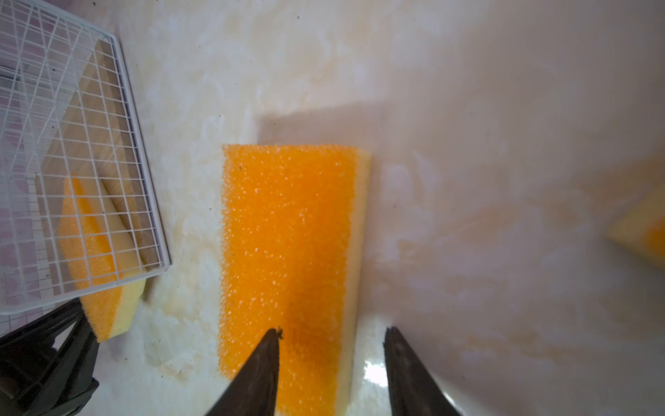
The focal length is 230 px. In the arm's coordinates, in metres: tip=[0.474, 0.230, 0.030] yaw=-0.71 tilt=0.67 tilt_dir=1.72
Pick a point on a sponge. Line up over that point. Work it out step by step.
Sponge: pixel (294, 191)
Spot straight below the gripper: (328, 341)
Offset right in the picture ≈ -0.014 m
Offset up in the picture ≈ 0.056 m
Picture right, in the arm's axes = (cos(yaw), sin(yaw)) = (cos(-0.71), sin(-0.71)) = (0.758, -0.652)
Picture up, in the arm's axes = (-sin(yaw), cos(yaw)) = (0.652, 0.758)
Move = offset right × picture right + offset up × picture up = -0.014 × (0.758, -0.652) + 0.056 × (0.652, 0.758) = (0.026, 0.052) m
New position = tip + move = (0.474, 0.230) + (0.026, 0.052) = (0.500, 0.282) m
Length of the move = √(0.026² + 0.052²) = 0.058 m
Lined up to begin with (within 0.02 m)? 0.058 ≥ 0.02, so no
